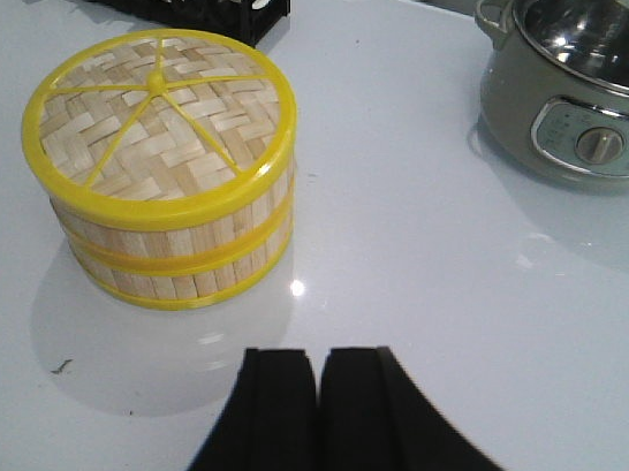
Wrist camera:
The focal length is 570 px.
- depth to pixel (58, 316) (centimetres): 50.5
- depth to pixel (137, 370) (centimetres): 47.8
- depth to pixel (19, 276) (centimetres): 52.8
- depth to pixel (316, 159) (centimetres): 64.4
